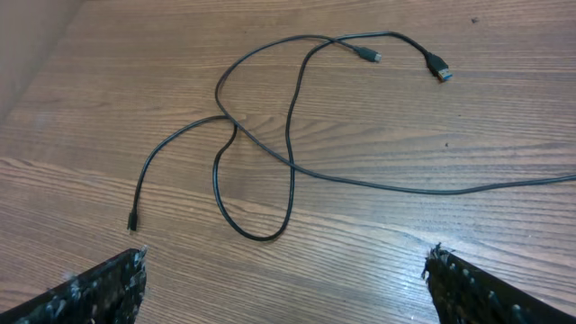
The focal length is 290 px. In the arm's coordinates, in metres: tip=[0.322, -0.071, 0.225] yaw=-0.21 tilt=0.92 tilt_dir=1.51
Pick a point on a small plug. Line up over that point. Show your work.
Small plug: at (436, 66)
Spot straight below the gripper: (327, 293)
Offset right in the picture ~ 0.151 m
Offset up in the picture ~ 0.264 m
Picture right, in the arm's axes = (cos(yaw), sin(yaw)) = (cos(-0.21), sin(-0.21)) = (0.978, -0.208)
Picture up, in the arm's axes = (-sin(yaw), cos(yaw)) = (0.208, 0.978)
Move = offset right * picture right + offset up * picture up = 0.151 * (0.978, -0.208) + 0.264 * (0.208, 0.978) = (0.203, 0.227) m
New position = tip + move = (0.322, -0.071) + (0.203, 0.227) = (0.525, 0.156) m
Distance to move = sqrt(0.203**2 + 0.227**2) = 0.305 m
Lined up before moving (within 0.02 m)? 0.305 >= 0.02, so no
